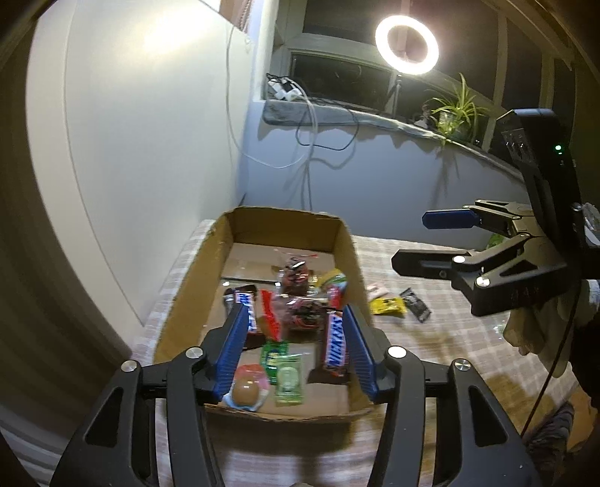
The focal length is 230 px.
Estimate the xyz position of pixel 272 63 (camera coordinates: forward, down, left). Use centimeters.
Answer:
(99.2, -105.9, 13.4)

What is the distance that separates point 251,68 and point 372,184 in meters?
0.55

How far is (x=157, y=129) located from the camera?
0.21m

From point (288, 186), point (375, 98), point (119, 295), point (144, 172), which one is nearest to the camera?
point (119, 295)

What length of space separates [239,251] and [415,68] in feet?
3.00

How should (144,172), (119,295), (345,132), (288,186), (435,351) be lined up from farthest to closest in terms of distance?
(288,186) > (345,132) > (435,351) > (144,172) > (119,295)

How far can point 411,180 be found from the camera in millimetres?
722

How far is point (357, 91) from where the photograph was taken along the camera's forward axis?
3.779 ft

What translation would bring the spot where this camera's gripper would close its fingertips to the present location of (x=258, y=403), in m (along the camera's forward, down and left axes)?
(0.034, 0.096, 0.031)

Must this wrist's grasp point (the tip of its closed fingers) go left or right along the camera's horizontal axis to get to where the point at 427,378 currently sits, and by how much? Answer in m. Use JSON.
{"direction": "right", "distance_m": 0.047}

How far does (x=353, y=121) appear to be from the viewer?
616mm

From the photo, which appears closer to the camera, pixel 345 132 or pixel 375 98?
pixel 345 132

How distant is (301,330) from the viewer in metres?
0.24

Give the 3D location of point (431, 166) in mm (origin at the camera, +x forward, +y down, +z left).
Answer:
(685, -297, -480)

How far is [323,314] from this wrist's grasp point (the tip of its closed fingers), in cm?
9.6

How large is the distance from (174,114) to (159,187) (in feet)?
0.33

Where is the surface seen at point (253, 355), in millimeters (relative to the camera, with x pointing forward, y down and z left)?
(208, 103, 42)

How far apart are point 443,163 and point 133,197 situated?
88.7 centimetres

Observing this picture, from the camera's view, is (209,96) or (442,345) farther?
(209,96)

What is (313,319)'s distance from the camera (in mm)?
221

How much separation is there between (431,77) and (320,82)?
0.74 meters

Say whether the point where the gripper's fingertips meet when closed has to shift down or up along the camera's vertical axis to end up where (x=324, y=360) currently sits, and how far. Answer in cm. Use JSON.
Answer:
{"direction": "down", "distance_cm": 6.3}

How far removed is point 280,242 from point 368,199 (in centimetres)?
53.7

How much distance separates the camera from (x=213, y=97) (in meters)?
0.34

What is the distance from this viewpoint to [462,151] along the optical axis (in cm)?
63.3

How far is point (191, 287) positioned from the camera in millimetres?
210

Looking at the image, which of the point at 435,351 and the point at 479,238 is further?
the point at 479,238
